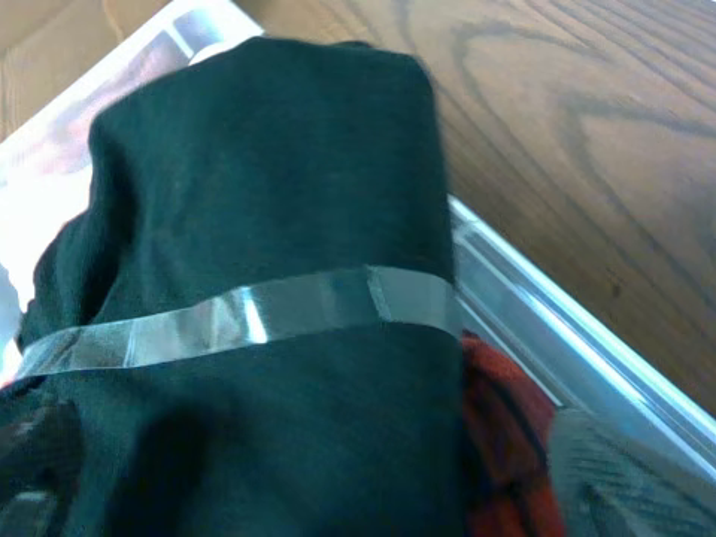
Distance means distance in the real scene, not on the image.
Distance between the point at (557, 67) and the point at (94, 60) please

Somewhere around 54 centimeters.

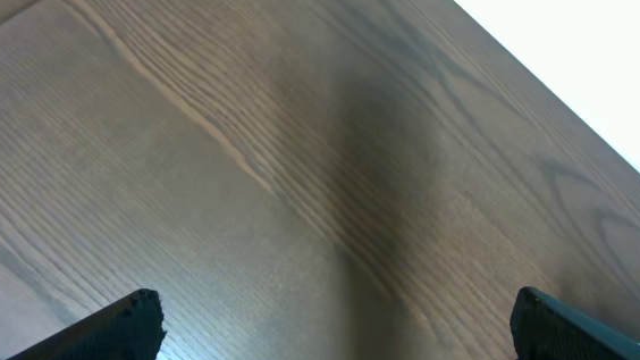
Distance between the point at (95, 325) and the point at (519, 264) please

Somewhere around 43 centimeters.

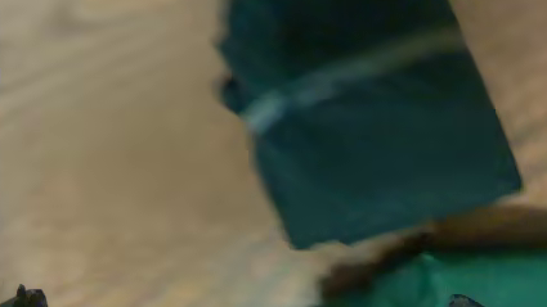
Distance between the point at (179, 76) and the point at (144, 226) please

Somewhere around 11 centimeters.

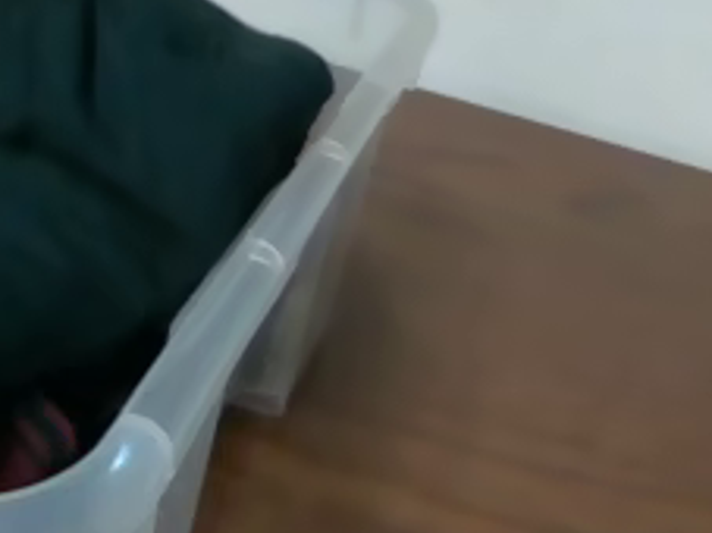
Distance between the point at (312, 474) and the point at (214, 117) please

Somewhere around 14 centimeters.

